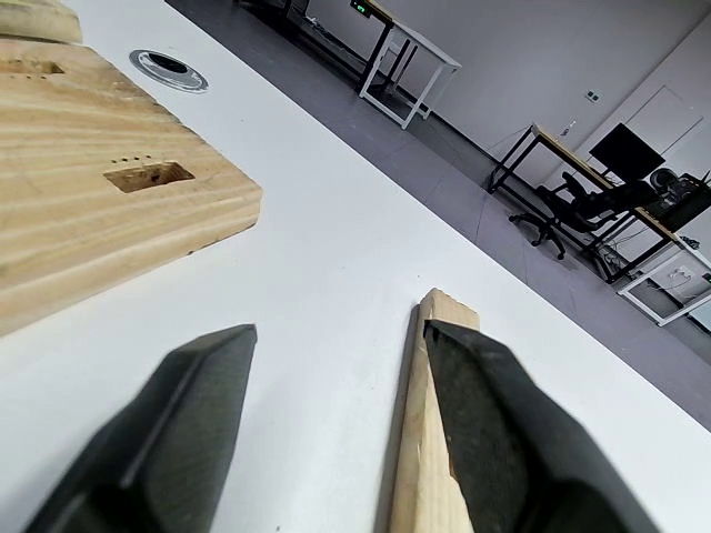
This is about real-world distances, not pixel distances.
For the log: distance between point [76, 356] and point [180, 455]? 3.9 in
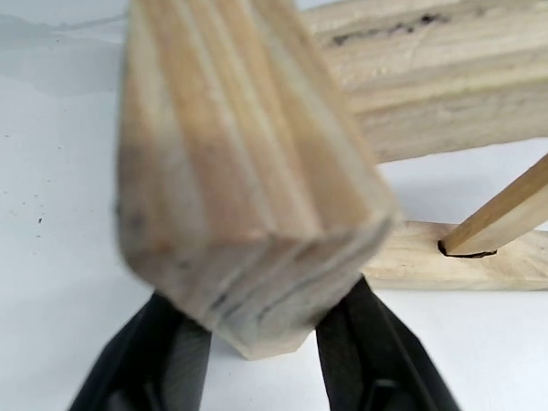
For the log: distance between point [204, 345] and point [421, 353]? 2.2 in
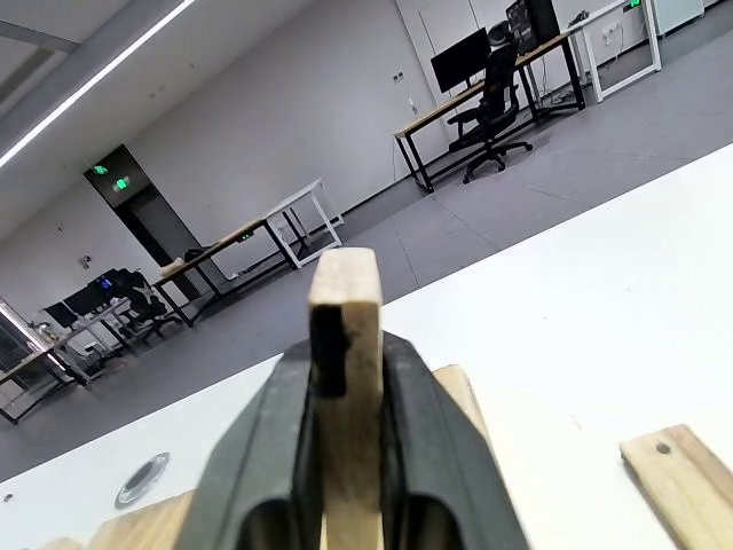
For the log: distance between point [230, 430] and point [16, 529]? 23.6 in
